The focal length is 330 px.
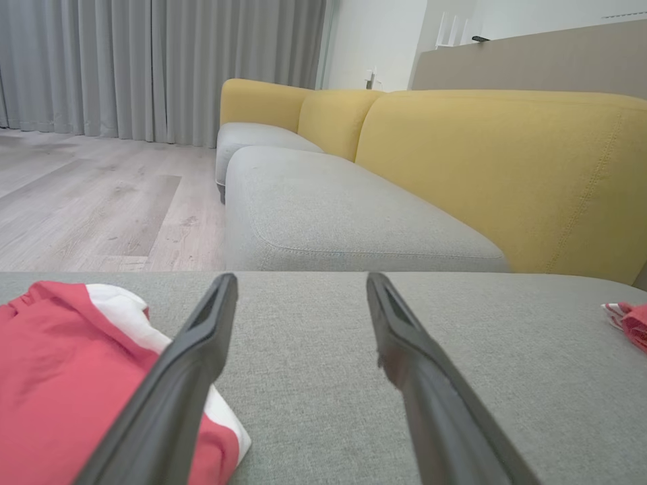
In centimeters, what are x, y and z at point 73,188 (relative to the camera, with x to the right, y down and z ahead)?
(-125.9, -27.4, 156.1)

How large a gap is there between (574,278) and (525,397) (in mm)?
415

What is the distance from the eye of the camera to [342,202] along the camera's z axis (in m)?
0.725

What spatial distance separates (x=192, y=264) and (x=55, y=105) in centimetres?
292.7

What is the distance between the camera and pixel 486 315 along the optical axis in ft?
1.121

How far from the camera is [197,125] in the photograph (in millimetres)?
3210

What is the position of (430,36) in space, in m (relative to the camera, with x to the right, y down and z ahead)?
(0.529, -1.017, 1.682)

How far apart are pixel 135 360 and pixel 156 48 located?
3.536m

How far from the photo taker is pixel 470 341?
291 mm

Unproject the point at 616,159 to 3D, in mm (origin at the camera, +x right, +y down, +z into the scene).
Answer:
(529, -149, 617)

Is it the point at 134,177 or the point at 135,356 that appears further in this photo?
the point at 134,177

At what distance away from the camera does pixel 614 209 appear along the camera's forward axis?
64.7cm

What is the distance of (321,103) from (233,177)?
1.255 m

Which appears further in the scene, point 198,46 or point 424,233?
point 198,46

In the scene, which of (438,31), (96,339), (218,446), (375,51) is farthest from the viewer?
(375,51)

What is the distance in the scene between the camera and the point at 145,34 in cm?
281.2

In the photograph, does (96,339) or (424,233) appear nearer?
(96,339)

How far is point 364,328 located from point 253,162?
3.000 feet

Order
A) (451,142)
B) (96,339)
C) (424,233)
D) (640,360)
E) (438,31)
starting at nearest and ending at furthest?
(96,339) < (640,360) < (424,233) < (451,142) < (438,31)

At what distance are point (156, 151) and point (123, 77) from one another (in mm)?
848

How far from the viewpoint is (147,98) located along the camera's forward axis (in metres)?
2.995

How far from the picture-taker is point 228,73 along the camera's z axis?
3.123 m

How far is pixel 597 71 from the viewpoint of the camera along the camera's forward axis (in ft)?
3.008
